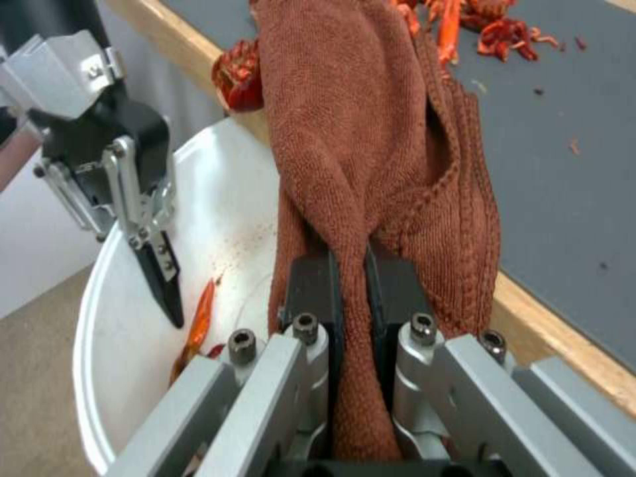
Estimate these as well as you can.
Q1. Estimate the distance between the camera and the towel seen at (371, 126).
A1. Approximately 14.8 cm.

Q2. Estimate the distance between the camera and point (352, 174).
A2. Approximately 13.6 cm.

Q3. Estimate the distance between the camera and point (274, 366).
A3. Approximately 7.1 cm.

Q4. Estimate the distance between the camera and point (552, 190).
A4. Approximately 17.5 cm.

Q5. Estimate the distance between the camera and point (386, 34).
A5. Approximately 16.0 cm.

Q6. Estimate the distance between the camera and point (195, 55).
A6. Approximately 21.6 cm.

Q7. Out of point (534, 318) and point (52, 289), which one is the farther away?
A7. Point (52, 289) is further away.

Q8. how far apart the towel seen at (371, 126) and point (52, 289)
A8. Approximately 112.0 cm.

